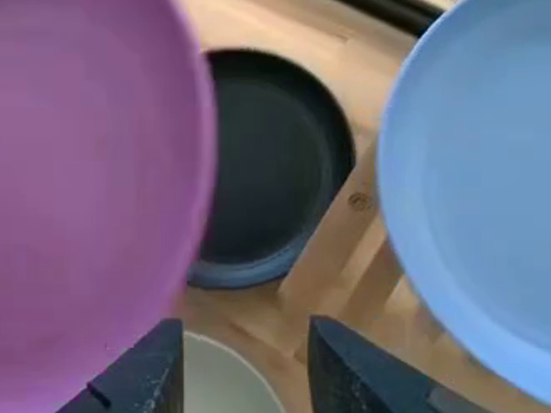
1. Is the black plate seen at (274, 164) on the gripper's right or left side?
Options: right | left
right
2. gripper pushed 26 centimetres where it points... still short of the black plate seen at (274, 164)?
Options: No | Yes
Yes
